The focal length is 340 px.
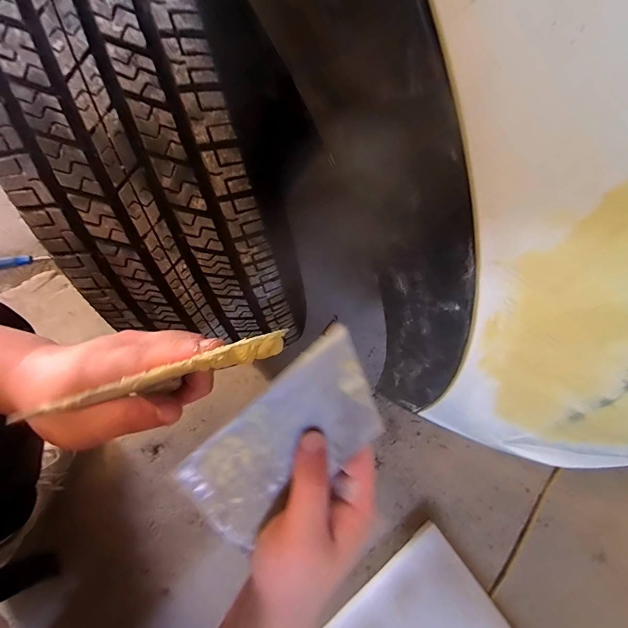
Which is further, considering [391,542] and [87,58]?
[391,542]

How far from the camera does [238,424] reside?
0.224 metres

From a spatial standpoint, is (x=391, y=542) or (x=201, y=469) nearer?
(x=201, y=469)

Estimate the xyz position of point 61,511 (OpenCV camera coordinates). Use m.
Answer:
(-0.471, 0.367, 0.633)

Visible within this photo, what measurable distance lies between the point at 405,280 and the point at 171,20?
0.775 ft

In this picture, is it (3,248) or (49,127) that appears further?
(3,248)

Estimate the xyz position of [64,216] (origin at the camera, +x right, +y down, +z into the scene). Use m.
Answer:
(-0.192, -0.075, 0.262)

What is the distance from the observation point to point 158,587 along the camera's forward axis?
1.927 ft

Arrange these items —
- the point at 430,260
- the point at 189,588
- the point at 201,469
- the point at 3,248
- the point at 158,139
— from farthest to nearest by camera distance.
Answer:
the point at 3,248, the point at 189,588, the point at 158,139, the point at 201,469, the point at 430,260

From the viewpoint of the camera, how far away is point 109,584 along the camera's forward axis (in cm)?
59.7

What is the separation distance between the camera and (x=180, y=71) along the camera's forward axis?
238 mm

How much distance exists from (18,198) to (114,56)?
12.5 centimetres

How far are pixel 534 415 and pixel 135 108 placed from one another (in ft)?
1.120

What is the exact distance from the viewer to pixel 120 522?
637 mm

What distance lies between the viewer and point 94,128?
0.239m

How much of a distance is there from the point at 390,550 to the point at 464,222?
2.219 feet

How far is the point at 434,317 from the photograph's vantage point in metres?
0.206

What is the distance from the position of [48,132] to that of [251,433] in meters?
0.250

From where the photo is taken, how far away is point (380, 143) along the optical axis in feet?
0.440

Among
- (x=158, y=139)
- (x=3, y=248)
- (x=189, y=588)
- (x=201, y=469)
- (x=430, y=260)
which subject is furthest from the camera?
(x=3, y=248)

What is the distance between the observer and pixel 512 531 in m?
0.621

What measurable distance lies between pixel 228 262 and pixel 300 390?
0.475ft

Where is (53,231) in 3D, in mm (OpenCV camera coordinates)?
(-205, -65, 267)
